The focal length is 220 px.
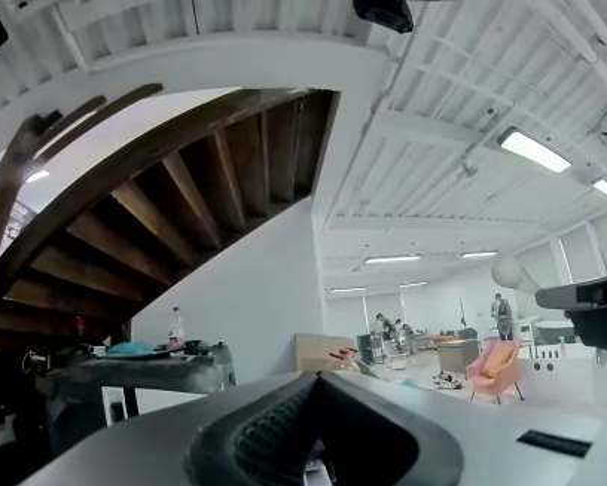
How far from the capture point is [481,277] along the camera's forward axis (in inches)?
190.76

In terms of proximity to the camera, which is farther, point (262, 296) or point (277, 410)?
point (262, 296)

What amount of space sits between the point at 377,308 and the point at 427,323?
1.401m

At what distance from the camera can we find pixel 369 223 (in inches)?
126.26

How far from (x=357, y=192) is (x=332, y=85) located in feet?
5.263

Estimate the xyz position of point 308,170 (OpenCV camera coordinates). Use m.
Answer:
(0.045, -0.693, 2.088)

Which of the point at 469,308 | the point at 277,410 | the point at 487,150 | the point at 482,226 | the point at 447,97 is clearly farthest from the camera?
the point at 469,308

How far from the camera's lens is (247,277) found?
6.666 ft

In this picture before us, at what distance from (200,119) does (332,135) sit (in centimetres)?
87.0

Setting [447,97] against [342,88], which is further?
[447,97]

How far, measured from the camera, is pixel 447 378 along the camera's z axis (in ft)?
11.201

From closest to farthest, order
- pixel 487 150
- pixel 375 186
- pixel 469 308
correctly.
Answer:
pixel 487 150
pixel 375 186
pixel 469 308

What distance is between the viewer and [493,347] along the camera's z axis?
8.117ft

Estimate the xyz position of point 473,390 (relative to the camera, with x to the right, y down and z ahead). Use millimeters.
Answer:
(2395, 2055, 2274)

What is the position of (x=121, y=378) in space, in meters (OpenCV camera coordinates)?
(-0.584, 0.413, 0.528)

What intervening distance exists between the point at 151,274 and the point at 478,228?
492.0 cm

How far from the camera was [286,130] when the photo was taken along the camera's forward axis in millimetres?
1432

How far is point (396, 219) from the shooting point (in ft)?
10.789

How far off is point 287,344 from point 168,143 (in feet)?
5.678

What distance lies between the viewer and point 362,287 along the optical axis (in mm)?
4928

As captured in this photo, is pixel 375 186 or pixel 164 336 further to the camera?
pixel 375 186

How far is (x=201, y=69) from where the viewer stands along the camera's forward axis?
0.938 metres

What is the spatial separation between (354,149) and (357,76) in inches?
23.80
